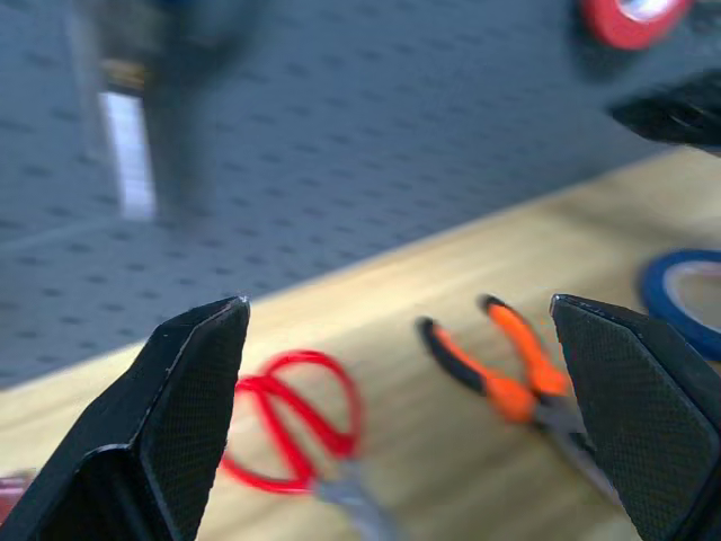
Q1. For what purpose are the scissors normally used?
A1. Cutting paper or similar materials

Q2. What depth does the camera see the pliers at (513, 399) at? Answer in a sentence.
A2. The depth of the pliers at (513, 399) is 24.9 centimetres.

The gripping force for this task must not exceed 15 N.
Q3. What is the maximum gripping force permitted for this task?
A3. The maximum permitted gripping force is 15 N.

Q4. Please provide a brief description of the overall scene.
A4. The photo shows a pale work surface with red-handled scissors, orange and black pliers and a blue ring-shaped roll resting on it. A grey perforated panel stands behind the surface, with a few blurred items in front of it. Two dark gripper fingers extend into the view from the lower corners.

Q5. Camera distance of the spot at (24, 53)? Answer in a sentence.
A5. The spot at (24, 53) lies at roughly 19.4 centimetres from the camera.

Q6. Which one is more distant from the lens: the spot at (69, 161) or the spot at (573, 19)? Answer in a sentence.
A6. Of the spot at (69, 161) and the spot at (573, 19), the one sitting further away is the spot at (573, 19).

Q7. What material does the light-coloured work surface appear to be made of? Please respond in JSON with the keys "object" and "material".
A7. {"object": "work surface", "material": "wood"}

Q8. How much distance separates the camera from the spot at (699, 330)? Answer in a sentence.
A8. The camera sees the spot at (699, 330) at a depth of 28.3 centimetres.

